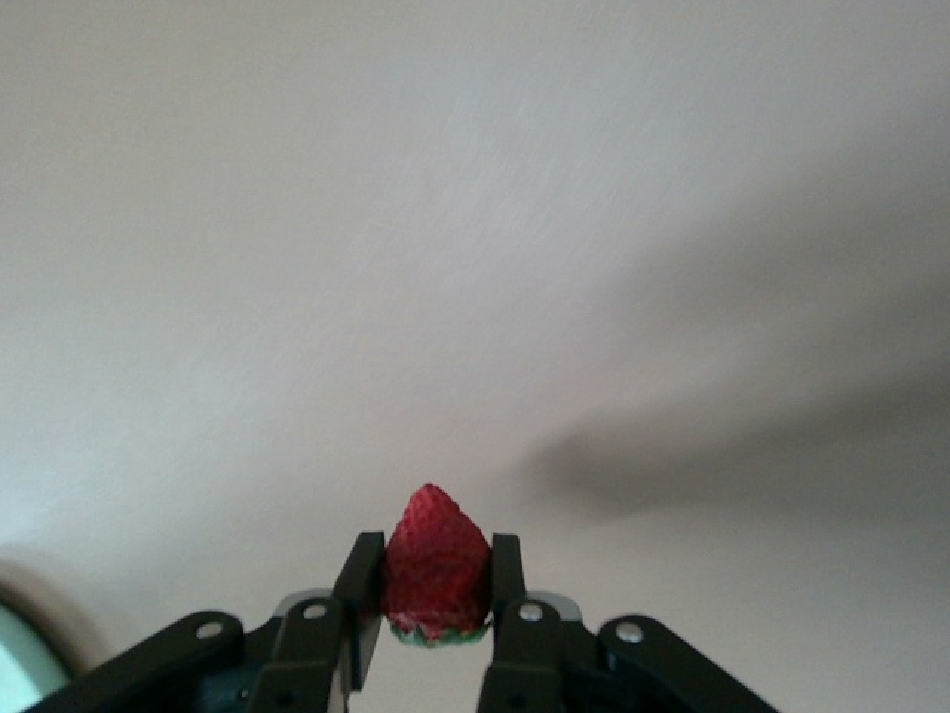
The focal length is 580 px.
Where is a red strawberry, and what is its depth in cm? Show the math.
Position in the image: (437, 568)
Edges: (434, 645), (439, 488)
Size in the image = √((439 − 434)² + (645 − 488)²) = 157 px
Actual size ≈ 3.9 cm
Depth = focal length × actual size ÷ size in the image = 580 × 3.9 ÷ 157 = 14.4 cm
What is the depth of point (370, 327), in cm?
22.9
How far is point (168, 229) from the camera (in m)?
0.256
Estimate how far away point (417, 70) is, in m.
0.197
